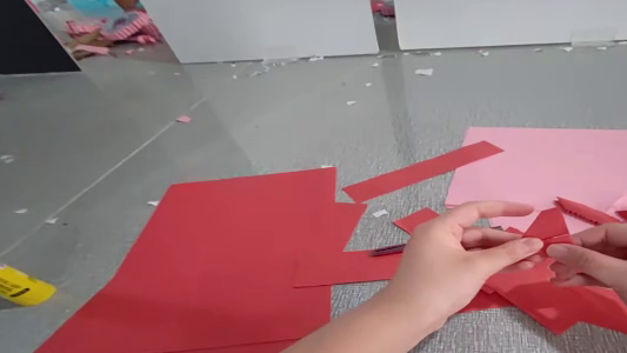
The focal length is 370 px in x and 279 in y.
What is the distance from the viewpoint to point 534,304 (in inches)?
9.16

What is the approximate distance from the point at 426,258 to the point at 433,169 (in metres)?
0.27

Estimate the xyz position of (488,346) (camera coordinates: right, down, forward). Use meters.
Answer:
(0.120, 0.155, 0.214)

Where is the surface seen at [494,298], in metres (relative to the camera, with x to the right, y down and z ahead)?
(0.138, 0.121, 0.248)

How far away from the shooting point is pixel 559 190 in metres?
0.35

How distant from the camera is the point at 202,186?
0.51 metres

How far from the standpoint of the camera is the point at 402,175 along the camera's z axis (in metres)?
0.45

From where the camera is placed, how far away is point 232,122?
2.285ft

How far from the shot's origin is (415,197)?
0.40 metres

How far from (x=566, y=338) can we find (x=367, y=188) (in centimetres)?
29.5

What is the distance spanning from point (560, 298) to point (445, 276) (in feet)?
0.43

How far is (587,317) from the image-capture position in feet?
0.69

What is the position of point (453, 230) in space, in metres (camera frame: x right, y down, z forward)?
(0.084, 0.040, 0.214)

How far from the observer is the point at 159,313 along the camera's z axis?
1.051ft

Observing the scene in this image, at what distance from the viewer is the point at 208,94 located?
0.84m
